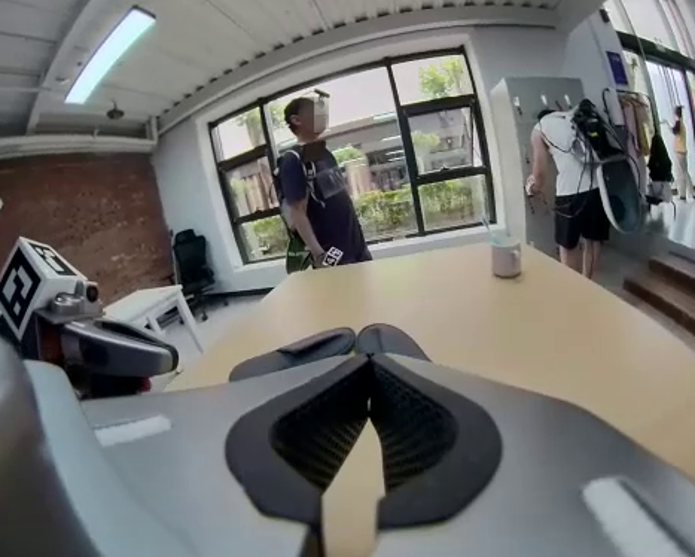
Prompt: Of the point at [231, 244] and the counter at pixel [570, 316], which is a longer way from the camera?
Response: point at [231, 244]

Prompt: From where this photo was taken, how far away is the point at [395, 139] in meters? Just the number.
Response: 2.14

Prompt: From the camera's point of view, is the point at [268, 166] more than 1 m away? Yes or no?
Response: Yes

Prompt: I'd like to know the distance between the point at [410, 188] and the counter at pixel [570, 316]. (Unit: meters) Just the number.
Response: 2.33

Prompt: Please report the distance between the lens and the point at [490, 294]. (Unit: meters) Just the number.
Response: 0.48

